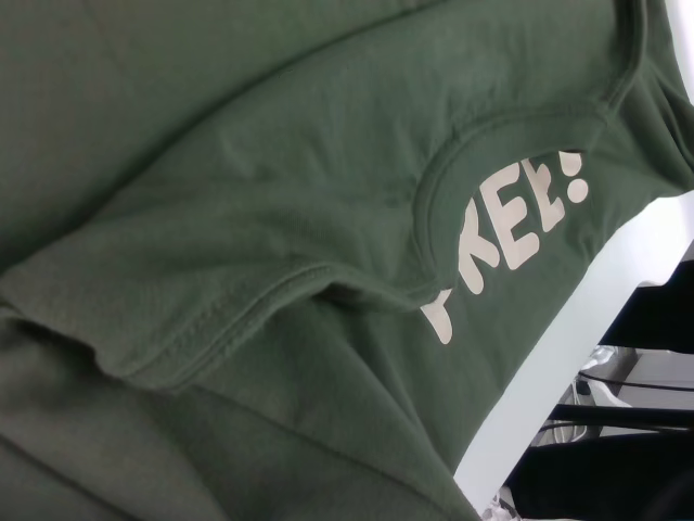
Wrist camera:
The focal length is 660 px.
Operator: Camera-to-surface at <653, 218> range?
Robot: 0.493 m.
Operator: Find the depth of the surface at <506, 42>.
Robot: Depth: 0.350 m.
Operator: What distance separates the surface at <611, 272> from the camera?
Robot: That's 0.435 m.
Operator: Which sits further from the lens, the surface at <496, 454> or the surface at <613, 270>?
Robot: The surface at <613, 270> is more distant.
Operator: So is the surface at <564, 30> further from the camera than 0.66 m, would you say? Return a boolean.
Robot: False
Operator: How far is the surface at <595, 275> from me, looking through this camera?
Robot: I'd say 0.413 m.
